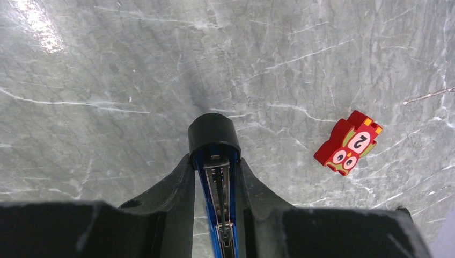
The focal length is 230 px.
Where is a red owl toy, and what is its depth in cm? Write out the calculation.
Location: (351, 142)
Opposite edges: (331, 169), (367, 117)
Apparent size = √((367 − 331)² + (169 − 117)²) = 63 px
Real size ≈ 6.8 cm
Distance = focal length × real size / apparent size = 230 × 6.8 / 63 = 24.8 cm
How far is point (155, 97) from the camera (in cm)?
18.1
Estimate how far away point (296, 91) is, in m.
0.219
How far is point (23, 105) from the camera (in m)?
0.156
